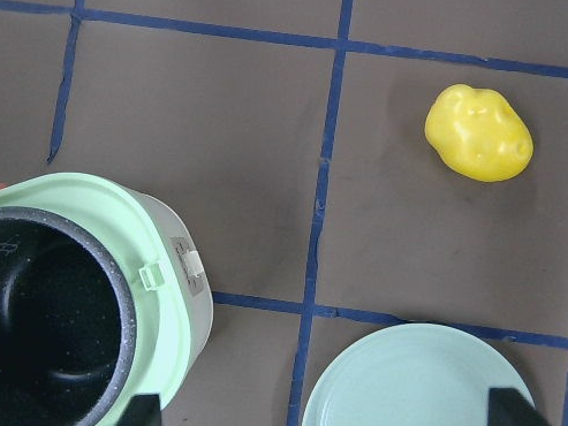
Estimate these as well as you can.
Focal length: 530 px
What left-right and up-down translation of the end effector aligns it with the small green latch at column 150, row 273, leaving depth alone?
A. right by 9.1cm, up by 0.5cm
B. left by 9.1cm, up by 0.5cm
B. left by 9.1cm, up by 0.5cm

Tell me whether the jaws would still fall short of the small green latch at column 150, row 273 once pushed 9cm along their axis.
A. No
B. Yes
B. Yes

